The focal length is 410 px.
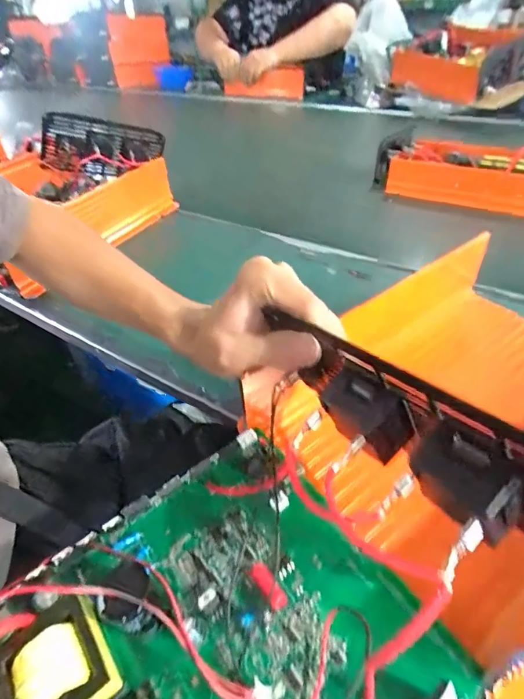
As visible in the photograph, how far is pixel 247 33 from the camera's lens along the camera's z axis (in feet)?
4.888

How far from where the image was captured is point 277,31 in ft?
4.430

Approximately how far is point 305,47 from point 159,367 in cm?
169.4

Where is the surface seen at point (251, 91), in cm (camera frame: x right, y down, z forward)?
(-3.4, -86.7, 136.4)

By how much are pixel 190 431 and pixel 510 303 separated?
404mm

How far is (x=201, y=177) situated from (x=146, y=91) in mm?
371

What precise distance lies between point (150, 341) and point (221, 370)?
17.9 centimetres

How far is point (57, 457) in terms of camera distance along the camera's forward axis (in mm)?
449

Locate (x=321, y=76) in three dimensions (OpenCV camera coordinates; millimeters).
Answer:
(233, -1071, 1593)

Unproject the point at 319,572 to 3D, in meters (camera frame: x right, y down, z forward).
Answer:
(0.032, 0.125, 0.228)

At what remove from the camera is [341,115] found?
4.092ft

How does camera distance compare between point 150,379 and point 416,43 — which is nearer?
point 150,379

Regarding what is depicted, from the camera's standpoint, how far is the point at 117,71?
157.3 centimetres

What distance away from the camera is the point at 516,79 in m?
1.015

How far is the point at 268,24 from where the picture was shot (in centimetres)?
140.0

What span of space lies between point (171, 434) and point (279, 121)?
4.037 feet

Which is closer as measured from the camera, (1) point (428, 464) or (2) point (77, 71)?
(1) point (428, 464)

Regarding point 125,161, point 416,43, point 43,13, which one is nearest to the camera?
point 125,161

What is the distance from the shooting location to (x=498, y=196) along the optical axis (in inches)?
24.57

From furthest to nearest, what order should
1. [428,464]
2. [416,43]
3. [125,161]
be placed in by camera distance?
[416,43]
[125,161]
[428,464]

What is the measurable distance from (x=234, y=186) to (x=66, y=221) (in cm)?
133.5

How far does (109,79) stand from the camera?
1613 millimetres

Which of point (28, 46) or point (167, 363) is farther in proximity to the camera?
point (28, 46)
